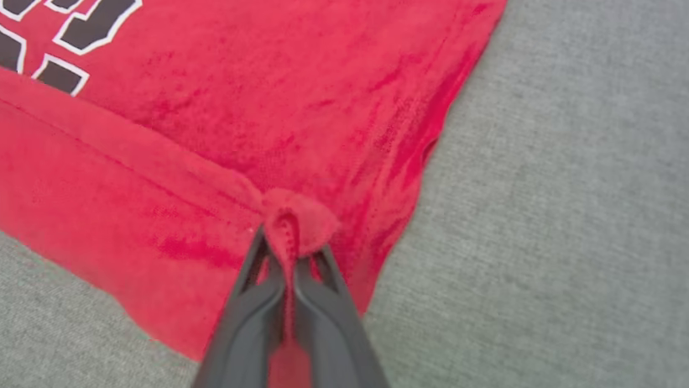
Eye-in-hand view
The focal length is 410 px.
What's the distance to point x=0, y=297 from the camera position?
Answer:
Approximately 138 millimetres.
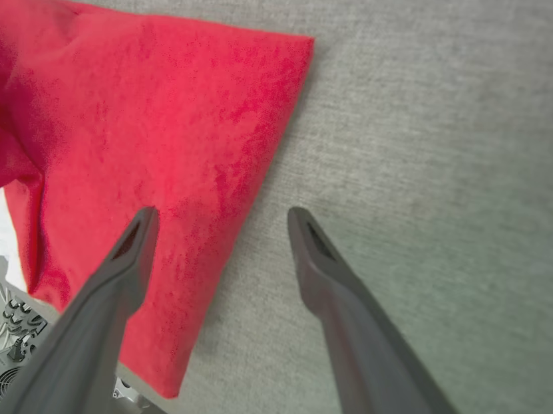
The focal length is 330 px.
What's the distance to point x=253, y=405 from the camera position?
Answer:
Approximately 150 millimetres.
